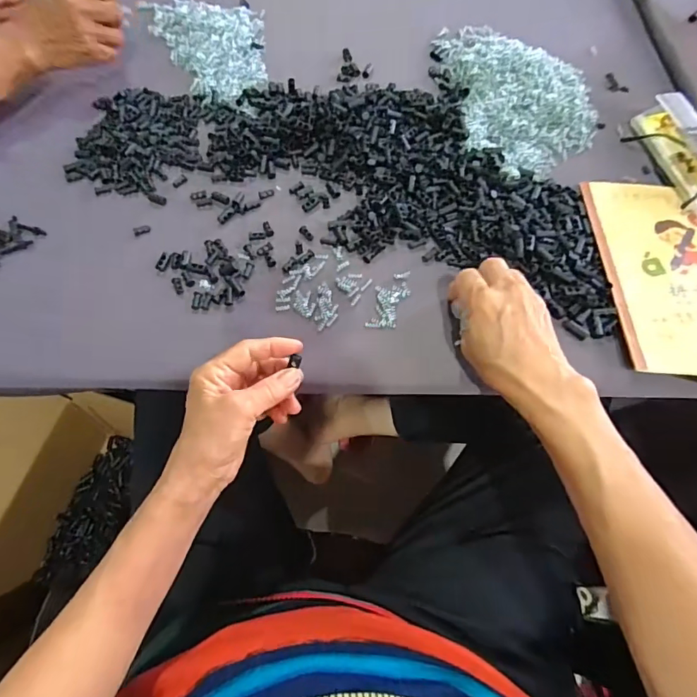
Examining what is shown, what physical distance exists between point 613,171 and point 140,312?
1.647ft

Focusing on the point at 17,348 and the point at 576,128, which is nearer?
the point at 17,348

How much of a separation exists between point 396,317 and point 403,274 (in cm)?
4.8

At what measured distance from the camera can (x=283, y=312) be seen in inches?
16.77

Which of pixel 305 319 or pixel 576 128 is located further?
pixel 576 128

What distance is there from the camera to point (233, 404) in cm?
31.6

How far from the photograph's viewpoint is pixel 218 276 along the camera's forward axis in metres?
0.439

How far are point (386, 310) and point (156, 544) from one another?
10.20 inches

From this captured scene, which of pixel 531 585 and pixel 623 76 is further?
pixel 623 76

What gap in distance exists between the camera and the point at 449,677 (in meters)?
0.313

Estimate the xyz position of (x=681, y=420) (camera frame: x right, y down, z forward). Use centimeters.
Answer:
(36.9, 7.9, 57.0)

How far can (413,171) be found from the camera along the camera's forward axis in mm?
490

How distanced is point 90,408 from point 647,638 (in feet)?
2.655

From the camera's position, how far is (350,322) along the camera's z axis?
1.388ft

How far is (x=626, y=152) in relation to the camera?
21.21 inches

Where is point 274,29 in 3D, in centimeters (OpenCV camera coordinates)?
(-10.3, -43.5, 63.6)

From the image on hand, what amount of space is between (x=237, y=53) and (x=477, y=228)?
15.75 inches

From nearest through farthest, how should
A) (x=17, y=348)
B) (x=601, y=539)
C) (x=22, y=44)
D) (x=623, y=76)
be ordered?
1. (x=601, y=539)
2. (x=17, y=348)
3. (x=22, y=44)
4. (x=623, y=76)

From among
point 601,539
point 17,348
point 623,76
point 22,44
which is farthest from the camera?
point 623,76

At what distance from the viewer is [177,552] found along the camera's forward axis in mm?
311

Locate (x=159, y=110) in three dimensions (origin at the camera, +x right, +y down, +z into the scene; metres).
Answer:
(-0.227, -0.284, 0.547)

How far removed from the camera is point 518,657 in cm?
38.9

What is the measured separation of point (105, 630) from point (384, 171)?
17.67 inches
